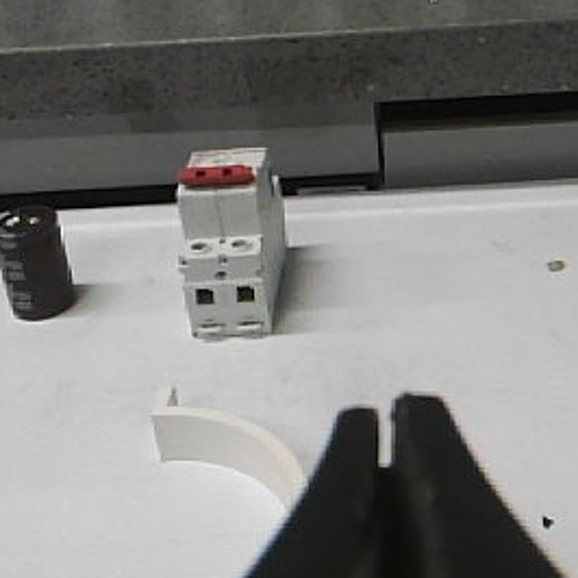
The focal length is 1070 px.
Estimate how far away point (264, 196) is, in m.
0.478
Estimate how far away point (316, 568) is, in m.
0.081
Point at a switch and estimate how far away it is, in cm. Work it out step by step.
Pixel: (227, 253)
Endpoints: (228, 148), (235, 335)
Size in pixels = sqrt((235 - 228)**2 + (335 - 148)**2) = 187 px
True size ~ 8.4 cm
Distance from the camera = focal length * true size / size in pixels = 1070 * 8.4 / 187 = 48.1 cm
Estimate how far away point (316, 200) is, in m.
0.589
